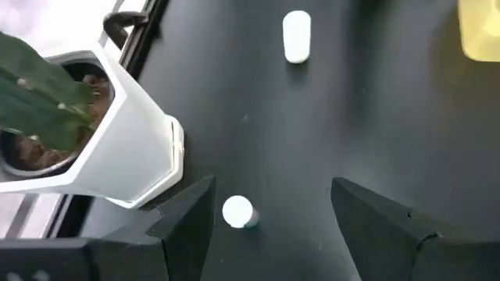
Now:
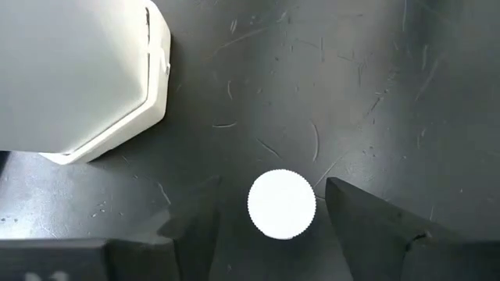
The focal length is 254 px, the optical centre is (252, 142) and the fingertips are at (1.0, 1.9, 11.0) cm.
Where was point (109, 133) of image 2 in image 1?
[153, 189]
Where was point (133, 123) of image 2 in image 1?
[166, 183]
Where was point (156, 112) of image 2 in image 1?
[178, 175]
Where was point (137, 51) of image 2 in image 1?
[168, 146]
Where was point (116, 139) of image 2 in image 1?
[156, 192]
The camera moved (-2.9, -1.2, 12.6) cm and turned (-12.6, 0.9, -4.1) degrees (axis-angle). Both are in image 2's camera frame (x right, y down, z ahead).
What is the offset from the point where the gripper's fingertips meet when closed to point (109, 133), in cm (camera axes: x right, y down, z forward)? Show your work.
In image 1: (153, 189)
Lens distortion: small
Without the rotation = (153, 189) rotated by (12.6, -0.9, 4.1) degrees = (149, 126)
Parallax in x = 149 - 109 = 40 px
Pixels from centre = 149 - 252 = -103 px
Depth = (focal length × move right - pixels from centre × move ahead) / parallax = (254 × (-2.9) - (-103) × 12.6) / 40 = (-736.6 - (-1297.8)) / 40 = 561.2 / 40 = 14.0 cm
Right of the camera = (x - centre x) × depth / focal length = (109 - 252) × 14.0 / 254 = -7.9 cm
Down from the camera = (y - centre y) × depth / focal length = (133 - 142) × 14.0 / 254 = -0.5 cm
Offset = (right, down, depth) - fingertips = (-7.9, -0.5, 14.0) - (1.0, 1.9, 11.0) = (-8.9, -2.4, 3.0) cm
Between the fingers? no
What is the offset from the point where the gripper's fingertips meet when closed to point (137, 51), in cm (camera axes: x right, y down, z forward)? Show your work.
In image 1: (168, 146)
Lens distortion: small
Without the rotation = (168, 146) rotated by (12.6, -0.9, 4.1) degrees = (163, 83)
Parallax in y = 83 - 51 = 32 px
Pixels from centre = 83 - 142 = -59 px
Depth = (focal length × move down - pixels from centre × move ahead) / parallax = (254 × (-1.2) - (-59) × 12.6) / 32 = (-304.8 - (-743.4)) / 32 = 438.6 / 32 = 13.7 cm
Right of the camera = (x - centre x) × depth / focal length = (137 - 252) × 13.7 / 254 = -6.2 cm
Down from the camera = (y - centre y) × depth / focal length = (51 - 142) × 13.7 / 254 = -4.9 cm
Offset = (right, down, depth) - fingertips = (-6.2, -4.9, 13.7) - (1.0, 1.9, 11.0) = (-7.2, -6.8, 2.7) cm
Between the fingers? no
